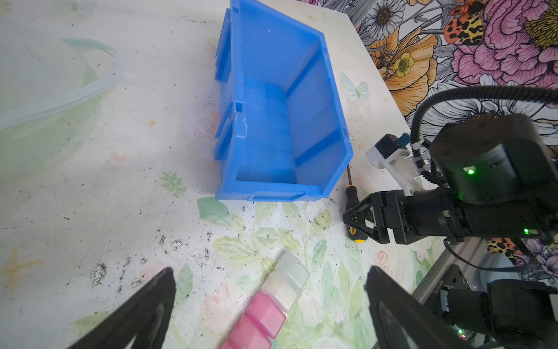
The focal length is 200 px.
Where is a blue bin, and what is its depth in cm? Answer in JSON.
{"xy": [283, 150], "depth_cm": 32.8}
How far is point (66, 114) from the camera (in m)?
0.216
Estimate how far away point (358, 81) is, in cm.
50.8
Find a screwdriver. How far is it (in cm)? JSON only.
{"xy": [357, 236], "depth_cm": 32.1}
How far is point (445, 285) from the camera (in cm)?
38.2
